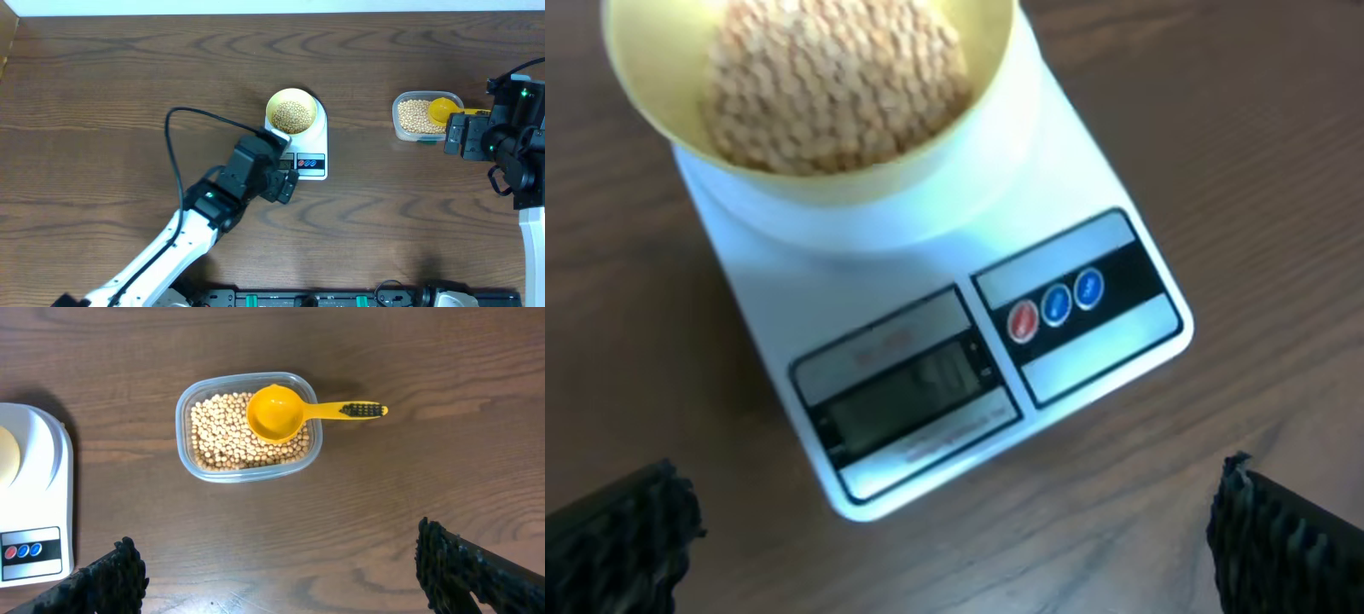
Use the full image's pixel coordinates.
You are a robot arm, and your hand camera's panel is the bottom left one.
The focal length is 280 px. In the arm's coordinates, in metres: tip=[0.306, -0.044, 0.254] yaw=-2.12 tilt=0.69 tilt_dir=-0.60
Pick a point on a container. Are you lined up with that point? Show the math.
Container: at (181, 427)
Spot straight below the gripper: (261, 540)
Offset right in the image ~ -0.090 m
Offset up in the image ~ 0.121 m
Image right, in the arm's axes = (cos(yaw), sin(yaw)) = (cos(-2.12), sin(-2.12)) = (-0.522, -0.853)
Image up, in the arm's axes = (-sin(yaw), cos(yaw)) = (0.853, -0.522)
Move = offset right * image right + offset up * image up = -0.090 * (-0.522, -0.853) + 0.121 * (0.853, -0.522) = (0.150, 0.014) m
New position = tip + move = (0.306, -0.044) + (0.150, 0.014) = (0.456, -0.030) m
Distance to move = sqrt(0.150**2 + 0.014**2) = 0.151 m
Lined up (within 0.02 m)? 0.151 >= 0.02, so no
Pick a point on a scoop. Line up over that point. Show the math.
Scoop: at (274, 414)
Spot straight below the gripper: (261, 540)
Offset right in the image ~ 0.013 m
Offset up in the image ~ 0.142 m
Image right, in the arm's axes = (cos(yaw), sin(yaw)) = (cos(-2.12), sin(-2.12)) = (-0.522, -0.853)
Image up, in the arm's axes = (-sin(yaw), cos(yaw)) = (0.853, -0.522)
Move = offset right * image right + offset up * image up = 0.013 * (-0.522, -0.853) + 0.142 * (0.853, -0.522) = (0.114, -0.085) m
New position = tip + move = (0.306, -0.044) + (0.114, -0.085) = (0.420, -0.129) m
Distance to move = sqrt(0.114**2 + (-0.085)**2) = 0.142 m
Lined up already (within 0.02 m)? 0.142 >= 0.02, so no
